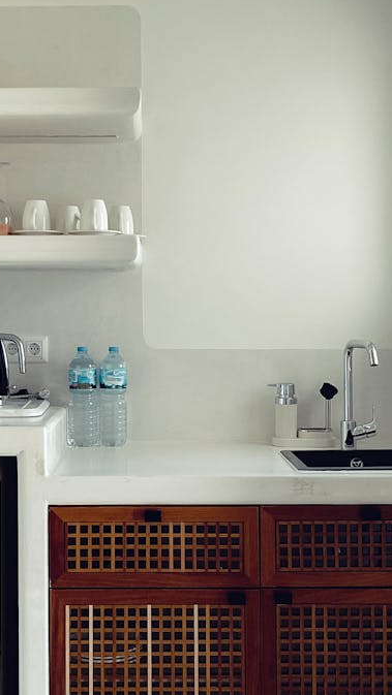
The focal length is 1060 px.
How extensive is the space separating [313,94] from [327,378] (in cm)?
87

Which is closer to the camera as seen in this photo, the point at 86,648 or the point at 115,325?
the point at 86,648

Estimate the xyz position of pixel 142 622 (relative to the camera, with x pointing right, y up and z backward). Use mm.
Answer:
(-130, -672, -2551)

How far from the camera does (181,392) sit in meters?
3.30

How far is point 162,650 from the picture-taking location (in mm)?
2554

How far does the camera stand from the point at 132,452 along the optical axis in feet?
9.91

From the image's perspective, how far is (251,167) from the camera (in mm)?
3321

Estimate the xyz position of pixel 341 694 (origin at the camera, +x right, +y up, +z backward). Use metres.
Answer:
(0.35, -0.85, -2.56)

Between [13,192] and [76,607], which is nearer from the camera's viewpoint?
[76,607]

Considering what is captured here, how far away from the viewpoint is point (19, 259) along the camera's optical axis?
2.91 metres

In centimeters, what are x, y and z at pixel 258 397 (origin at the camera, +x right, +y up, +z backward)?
(19, -16, -332)

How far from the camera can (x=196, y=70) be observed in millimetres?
3313

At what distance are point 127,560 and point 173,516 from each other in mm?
154

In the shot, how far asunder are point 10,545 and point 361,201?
4.92 ft

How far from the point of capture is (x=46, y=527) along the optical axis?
99.6 inches

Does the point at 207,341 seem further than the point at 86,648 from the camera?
Yes

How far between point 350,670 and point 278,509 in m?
0.43

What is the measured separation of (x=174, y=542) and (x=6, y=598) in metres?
0.61

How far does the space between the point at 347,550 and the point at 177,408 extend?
0.89 meters

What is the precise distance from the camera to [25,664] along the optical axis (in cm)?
249

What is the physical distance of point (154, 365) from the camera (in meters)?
3.30
